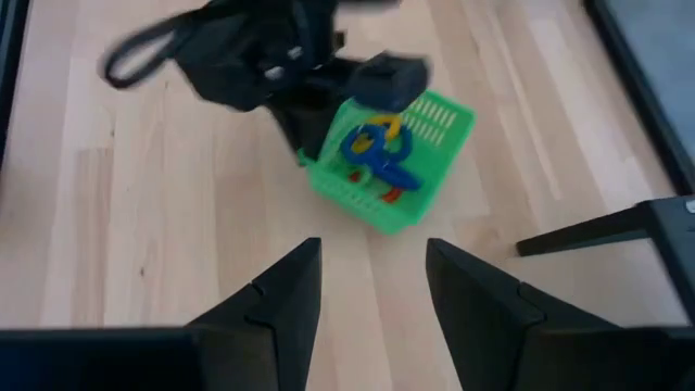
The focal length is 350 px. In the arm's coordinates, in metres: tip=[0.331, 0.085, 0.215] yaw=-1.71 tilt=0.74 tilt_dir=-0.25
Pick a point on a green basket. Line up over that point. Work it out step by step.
Green basket: pixel (440, 121)
Going straight down, the gripper lands at: (330, 305)
Offset right in the picture ≈ 0.100 m
Offset up in the picture ≈ 0.168 m
Picture right, in the arm's axes = (cos(yaw), sin(yaw)) = (cos(-1.71), sin(-1.71)) = (-0.139, -0.990)
Picture up, in the arm's axes = (-sin(yaw), cos(yaw)) = (0.990, -0.139)
Move = offset right × picture right + offset up × picture up = 0.100 × (-0.139, -0.990) + 0.168 × (0.990, -0.139) = (0.152, -0.122) m
Target = tip + move = (0.331, 0.085) + (0.152, -0.122) = (0.483, -0.037) m
Distance to move = √(0.152² + (-0.122)²) = 0.195 m
Lined up to begin with (within 0.02 m)? 0.195 ≥ 0.02, so no
